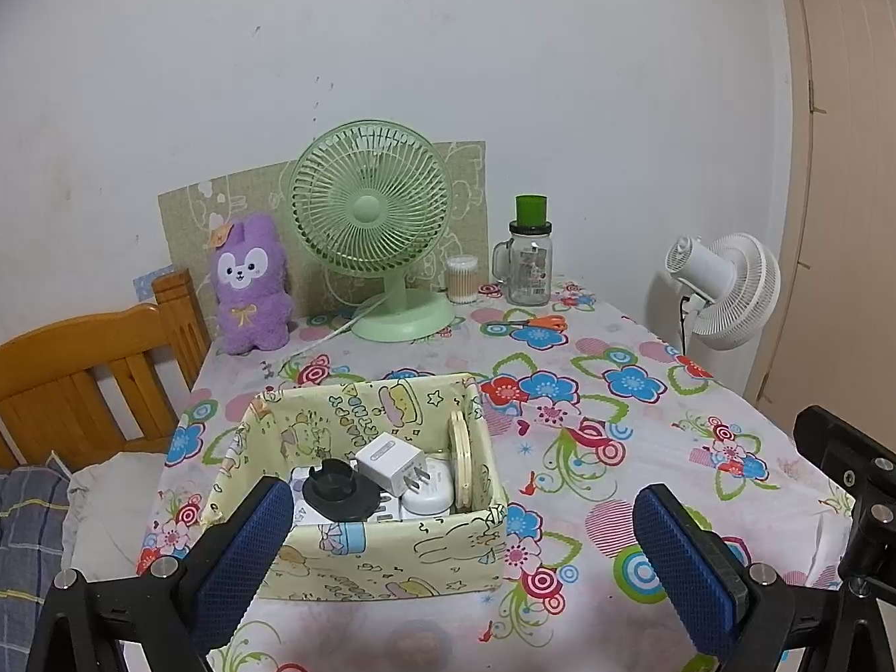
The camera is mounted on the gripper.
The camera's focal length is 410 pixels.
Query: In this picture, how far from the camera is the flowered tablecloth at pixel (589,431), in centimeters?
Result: 41.9 cm
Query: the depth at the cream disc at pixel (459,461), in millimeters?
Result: 298 mm
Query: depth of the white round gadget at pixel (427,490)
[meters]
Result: 0.325 m
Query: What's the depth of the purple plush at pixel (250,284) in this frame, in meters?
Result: 0.571 m
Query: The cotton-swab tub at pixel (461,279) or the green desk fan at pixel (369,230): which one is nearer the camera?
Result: the green desk fan
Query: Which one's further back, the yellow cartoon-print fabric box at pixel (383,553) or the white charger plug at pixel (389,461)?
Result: the white charger plug
